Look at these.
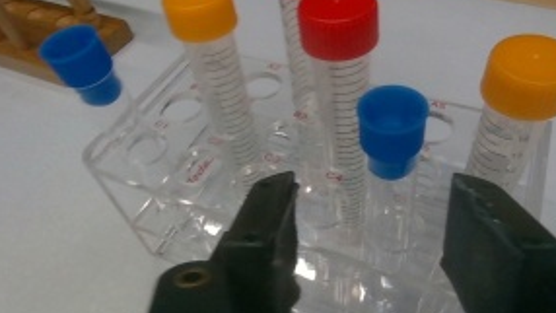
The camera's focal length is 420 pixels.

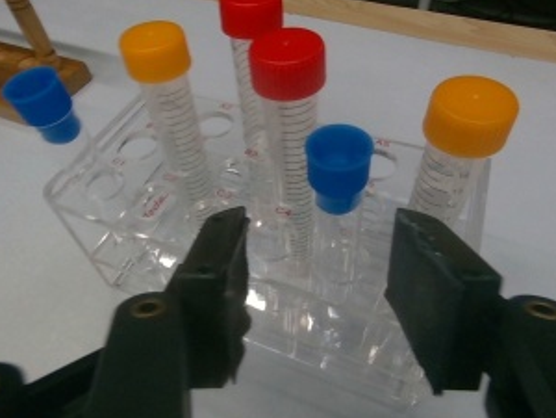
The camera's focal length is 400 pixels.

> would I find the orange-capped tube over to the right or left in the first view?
right
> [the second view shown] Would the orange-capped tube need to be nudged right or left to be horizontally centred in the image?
left
